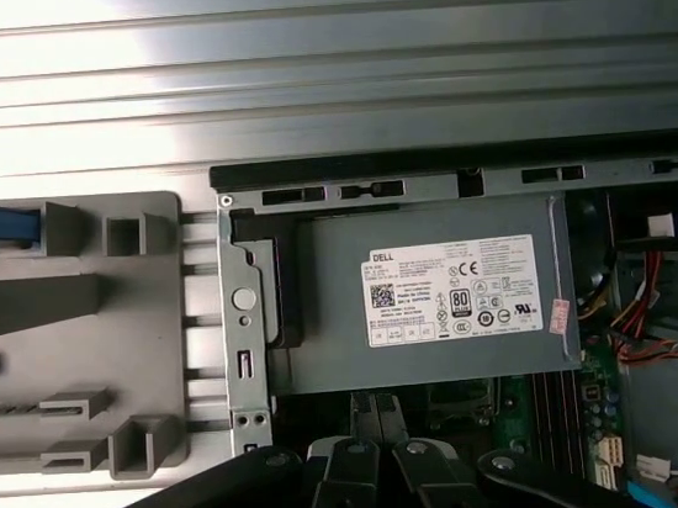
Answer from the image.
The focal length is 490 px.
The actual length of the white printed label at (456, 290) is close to 7.7 cm.
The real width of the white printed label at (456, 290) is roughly 4.2 cm.
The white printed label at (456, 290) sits 21.6 cm from the camera.
